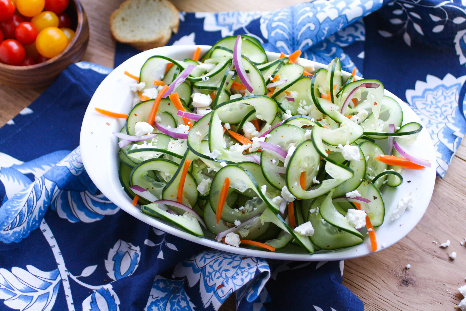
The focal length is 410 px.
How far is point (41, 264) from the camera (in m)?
0.376
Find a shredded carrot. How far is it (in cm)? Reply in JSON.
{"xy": [397, 162], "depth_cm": 33.5}
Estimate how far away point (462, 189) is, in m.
0.409
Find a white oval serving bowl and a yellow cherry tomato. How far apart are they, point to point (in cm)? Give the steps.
White oval serving bowl: pixel (111, 185), depth ≈ 34.2 cm
Yellow cherry tomato: pixel (50, 42), depth ≈ 42.9 cm
Offset across the image ≈ 16.9 cm
Depth offset = 42.9 - 34.2 = 8.7 cm
Distance = √(offset across the image² + depth offset²) = √(16.9² + 8.7²) = 19.0 cm
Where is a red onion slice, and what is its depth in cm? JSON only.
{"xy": [240, 65], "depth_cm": 36.2}
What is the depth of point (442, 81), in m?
0.447
